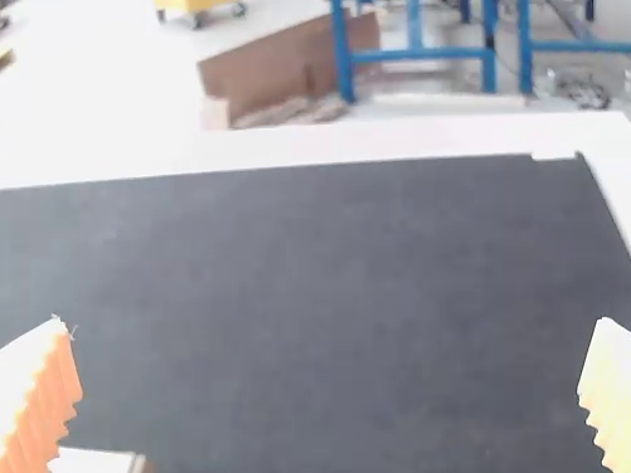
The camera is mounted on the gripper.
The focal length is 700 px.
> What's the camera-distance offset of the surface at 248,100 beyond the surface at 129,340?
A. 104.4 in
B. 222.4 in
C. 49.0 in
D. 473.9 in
A.
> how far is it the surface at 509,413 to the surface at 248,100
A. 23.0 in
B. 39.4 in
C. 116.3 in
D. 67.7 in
C.
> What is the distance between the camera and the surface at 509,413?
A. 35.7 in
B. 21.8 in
B.
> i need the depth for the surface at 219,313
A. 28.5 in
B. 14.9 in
A.
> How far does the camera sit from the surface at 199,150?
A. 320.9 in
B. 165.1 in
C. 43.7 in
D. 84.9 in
C.
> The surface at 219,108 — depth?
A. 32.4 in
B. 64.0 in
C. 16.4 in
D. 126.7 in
D.
